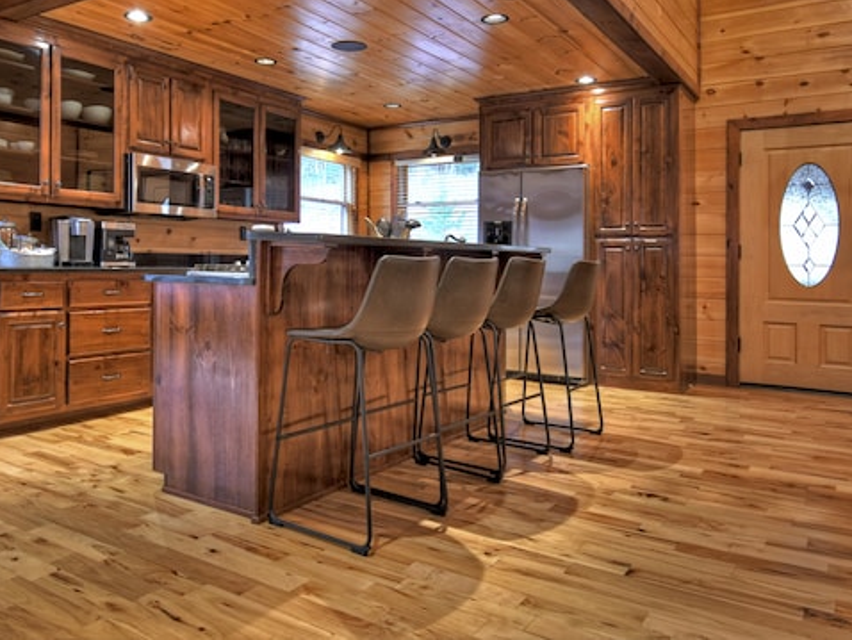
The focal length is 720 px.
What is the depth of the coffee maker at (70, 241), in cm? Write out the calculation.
Opposite edges: (73, 216), (73, 265)
True size ~ 30.4 cm
Apparent size = 265 - 216 = 49 px
Depth = focal length * true size / apparent size = 720 * 30.4 / 49 = 446.7 cm
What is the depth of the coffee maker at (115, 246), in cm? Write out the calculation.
Opposite edges: (114, 219), (114, 267)
True size ~ 31.1 cm
Apparent size = 267 - 219 = 48 px
Depth = focal length * true size / apparent size = 720 * 31.1 / 48 = 466.5 cm
